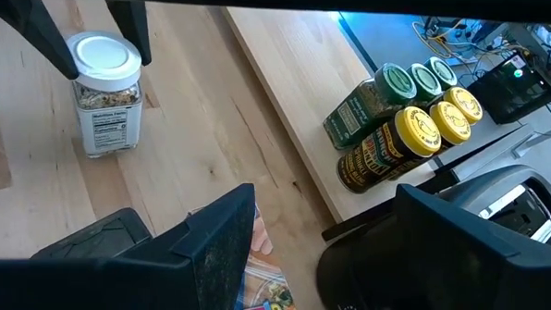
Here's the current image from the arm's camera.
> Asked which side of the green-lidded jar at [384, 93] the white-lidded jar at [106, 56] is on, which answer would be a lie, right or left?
Right
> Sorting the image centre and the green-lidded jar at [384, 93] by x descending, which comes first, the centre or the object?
The object
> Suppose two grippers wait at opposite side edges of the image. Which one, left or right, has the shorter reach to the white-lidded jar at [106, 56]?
Left
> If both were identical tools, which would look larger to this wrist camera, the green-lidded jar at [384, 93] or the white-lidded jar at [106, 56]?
The white-lidded jar
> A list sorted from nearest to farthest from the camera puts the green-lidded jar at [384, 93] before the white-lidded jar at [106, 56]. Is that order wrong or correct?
Wrong
